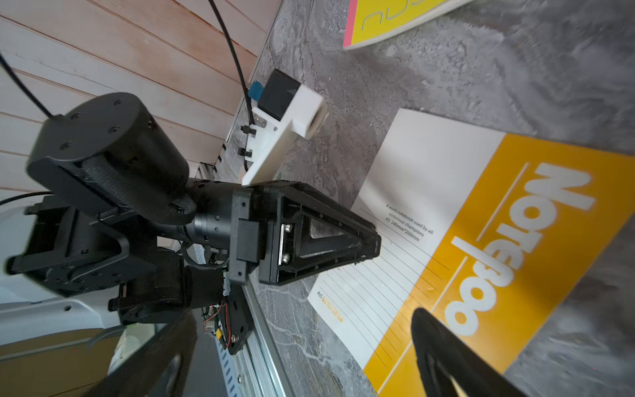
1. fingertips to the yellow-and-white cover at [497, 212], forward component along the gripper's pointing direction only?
Roughly 6.2 centimetres
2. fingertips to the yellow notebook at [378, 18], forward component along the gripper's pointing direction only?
Roughly 19.9 centimetres
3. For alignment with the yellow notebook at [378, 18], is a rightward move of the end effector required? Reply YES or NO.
YES
